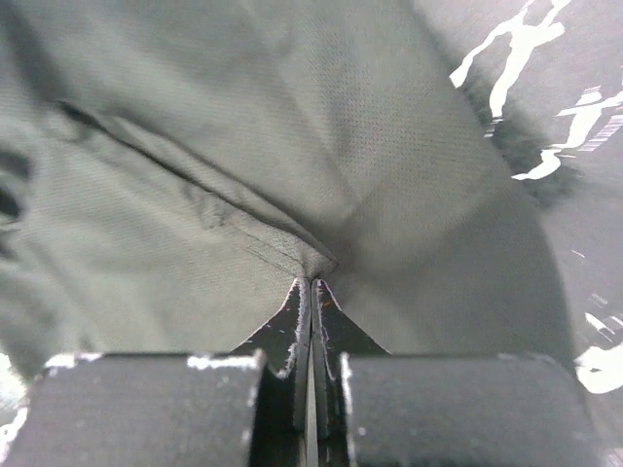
### how far away is the spot at pixel (227, 160) from the camera in this shot
(A) 0.29 metres
(B) 0.16 metres
B

### Is the spot at pixel (379, 80) more remote from the camera than the spot at pixel (0, 135)?
(A) Yes
(B) No
B

### Tell me if the spot at pixel (211, 82) is nearer to the camera than 0.082 metres.
(A) Yes
(B) No
B

### How far does the camera sit from the spot at pixel (347, 234)?
(A) 0.60 metres
(B) 1.17 metres
(C) 0.16 metres
(D) 0.31 metres
C

### How distant is the spot at pixel (211, 82) from the spot at pixel (227, 160)?
(A) 0.05 metres
(B) 0.03 metres
B

### how far away is the spot at pixel (347, 234) from the spot at pixel (490, 82)
(A) 0.08 metres
(B) 0.12 metres
A

